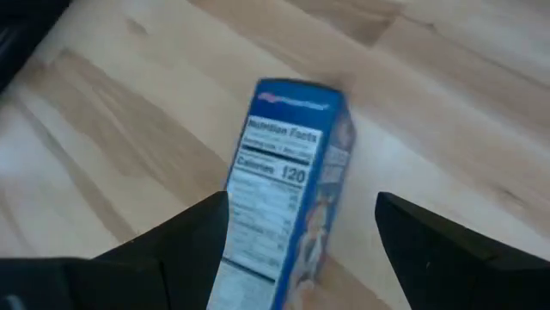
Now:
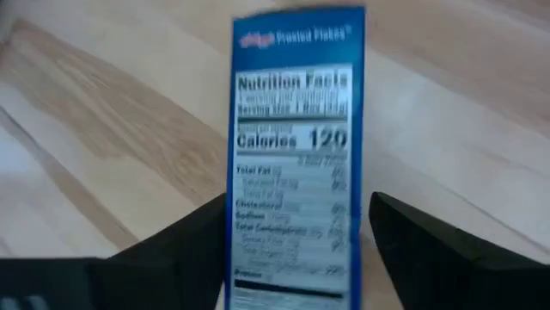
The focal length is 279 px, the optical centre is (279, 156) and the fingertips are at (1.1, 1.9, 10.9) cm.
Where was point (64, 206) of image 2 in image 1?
[83, 209]
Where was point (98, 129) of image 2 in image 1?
[125, 151]
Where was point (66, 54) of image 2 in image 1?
[104, 84]
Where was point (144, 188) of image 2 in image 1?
[159, 204]
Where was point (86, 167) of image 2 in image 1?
[110, 182]
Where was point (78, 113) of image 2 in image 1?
[109, 136]
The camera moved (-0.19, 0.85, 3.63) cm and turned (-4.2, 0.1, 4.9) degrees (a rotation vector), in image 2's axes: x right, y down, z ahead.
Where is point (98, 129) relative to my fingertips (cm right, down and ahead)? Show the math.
Same point in image 1: (125, 151)
Lens distortion: small
With the camera's turn undone = (125, 151) rotated by (4.2, -0.1, -4.9) degrees = (123, 144)
Parallax in x = 123 − 98 = 25 px
Pixels from centre = 123 − 279 = -156 px
Depth = (focal length × move right − pixels from centre × move ahead) / parallax = (279 × (-0.19) − (-156) × 3.63) / 25 = (-53.01 − (-566.28)) / 25 = 513.27 / 25 = 20.5 cm
Right of the camera ≈ -13.5 cm
Down from the camera ≈ -2.0 cm
From the fingertips = (right, down, depth) − fingertips = (-13.5, -2.0, 20.5) − (1.1, 1.9, 10.9) = (-14.6, -3.9, 9.6) cm
Between the fingers? no
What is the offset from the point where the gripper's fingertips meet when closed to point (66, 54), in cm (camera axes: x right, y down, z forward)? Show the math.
Same point in image 1: (104, 84)
Lens distortion: small
With the camera's turn undone = (104, 84) rotated by (4.2, -0.1, -4.9) degrees = (93, 77)
Parallax in x = 93 − 66 = 27 px
Pixels from centre = 93 − 279 = -186 px
Depth = (focal length × move right − pixels from centre × move ahead) / parallax = (279 × (-0.19) − (-186) × 3.63) / 27 = (-53.01 − (-675.18)) / 27 = 622.17 / 27 = 23.0 cm
Right of the camera ≈ -17.8 cm
Down from the camera ≈ -8.5 cm
From the fingertips = (right, down, depth) − fingertips = (-17.8, -8.5, 23.0) − (1.1, 1.9, 10.9) = (-18.9, -10.4, 12.1) cm
Between the fingers? no
